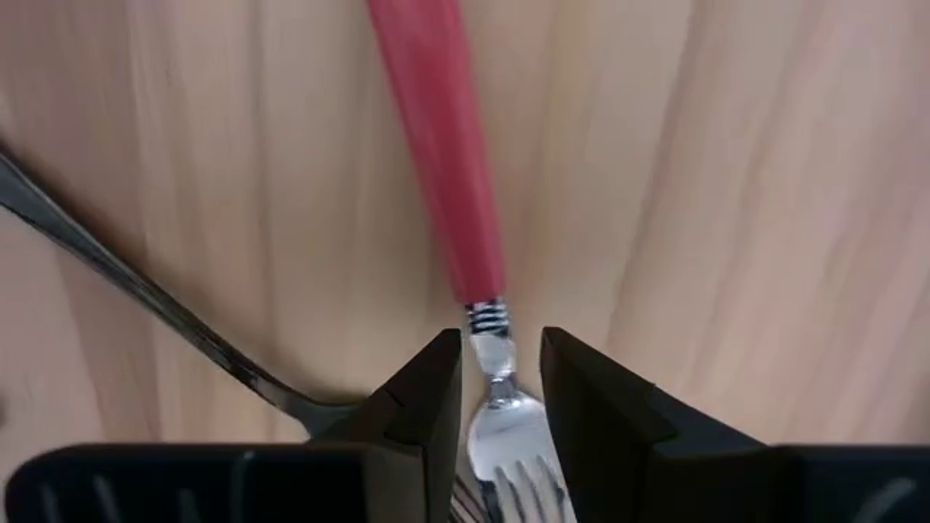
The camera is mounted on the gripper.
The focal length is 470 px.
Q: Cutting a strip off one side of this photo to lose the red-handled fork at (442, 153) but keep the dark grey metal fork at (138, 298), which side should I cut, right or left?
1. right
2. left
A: 1
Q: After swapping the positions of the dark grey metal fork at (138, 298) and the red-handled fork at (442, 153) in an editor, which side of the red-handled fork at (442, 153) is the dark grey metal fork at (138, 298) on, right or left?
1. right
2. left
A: 1
